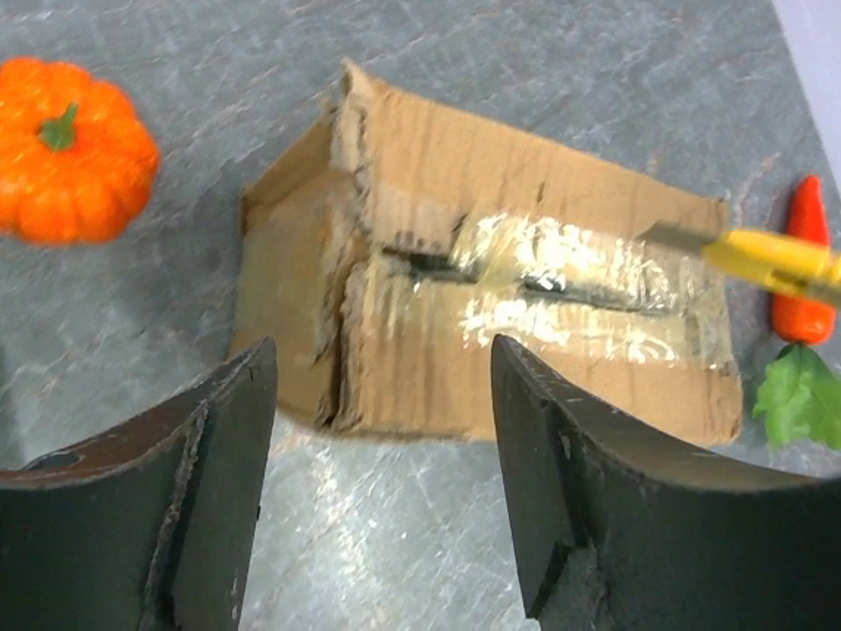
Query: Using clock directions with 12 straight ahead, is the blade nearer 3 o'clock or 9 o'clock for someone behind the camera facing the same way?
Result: 3 o'clock
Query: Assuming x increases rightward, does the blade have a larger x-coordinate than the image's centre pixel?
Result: yes
